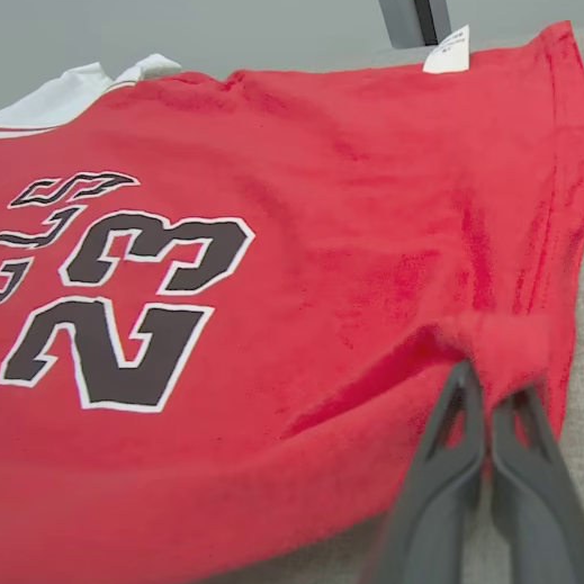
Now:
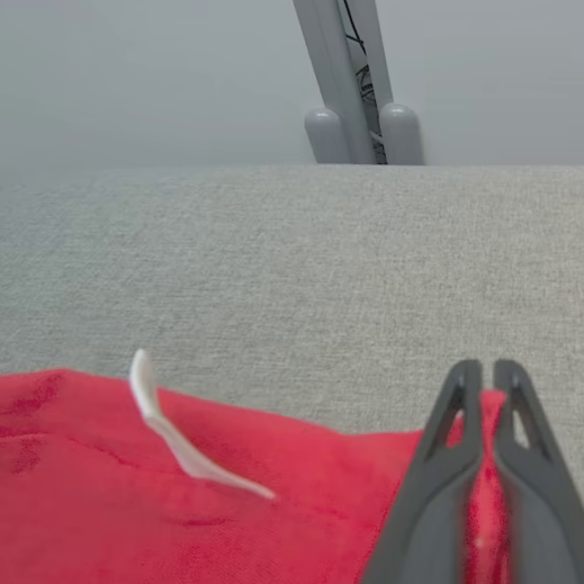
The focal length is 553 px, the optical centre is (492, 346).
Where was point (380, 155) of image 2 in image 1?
hidden
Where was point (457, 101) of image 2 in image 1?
[510, 33]
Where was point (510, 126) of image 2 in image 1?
hidden
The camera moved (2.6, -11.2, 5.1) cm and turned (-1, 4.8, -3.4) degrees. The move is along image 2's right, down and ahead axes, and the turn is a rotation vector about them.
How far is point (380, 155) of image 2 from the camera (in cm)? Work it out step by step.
Same point in image 1: hidden, so can't triangulate
Depth by eye ≈ 62.0 cm
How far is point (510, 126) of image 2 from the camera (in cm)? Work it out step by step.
Same point in image 1: hidden, so can't triangulate
Depth by eye ≈ 56.8 cm
